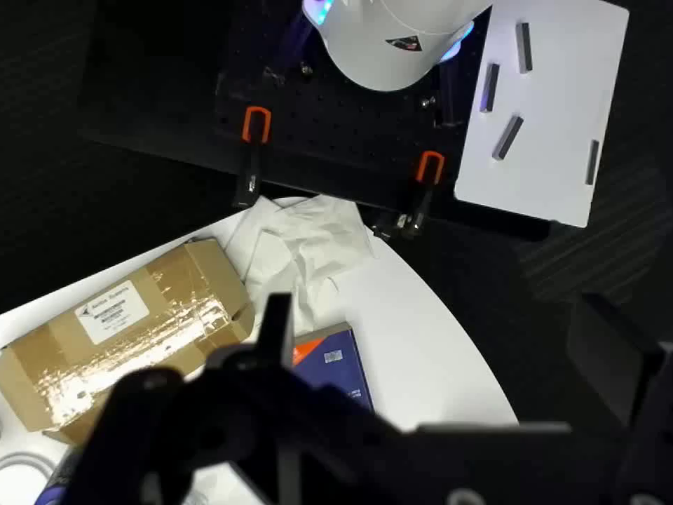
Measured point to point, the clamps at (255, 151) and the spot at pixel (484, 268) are 131.9 centimeters apart.
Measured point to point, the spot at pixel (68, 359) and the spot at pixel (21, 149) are 91.0 centimeters apart.
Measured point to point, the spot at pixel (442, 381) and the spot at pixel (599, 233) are 132.2 centimeters apart.
